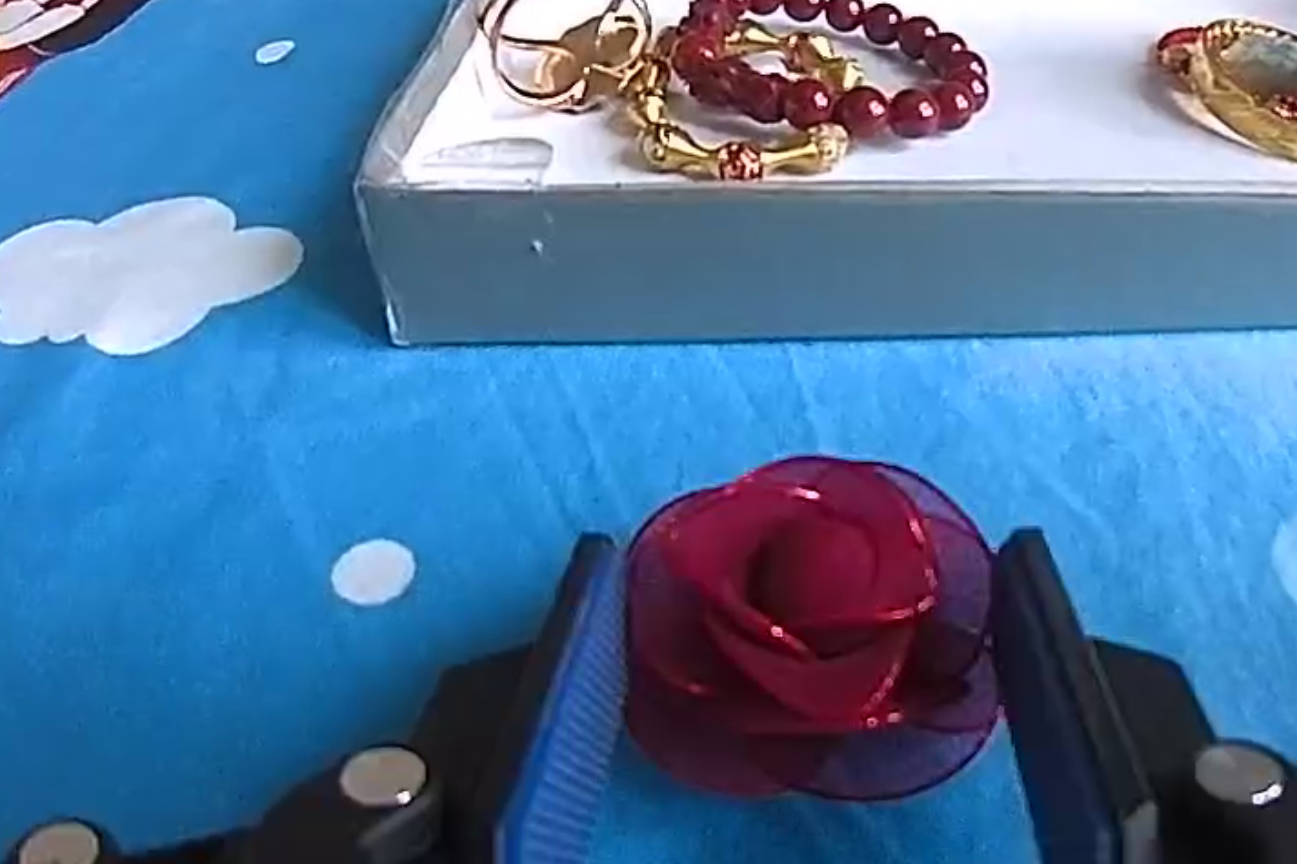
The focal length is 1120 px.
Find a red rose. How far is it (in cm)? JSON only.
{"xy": [801, 606], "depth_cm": 11.3}
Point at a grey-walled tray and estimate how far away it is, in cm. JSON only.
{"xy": [1085, 204], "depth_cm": 18.3}
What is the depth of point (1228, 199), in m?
0.184
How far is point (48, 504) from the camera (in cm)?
15.5
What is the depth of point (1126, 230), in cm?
18.6
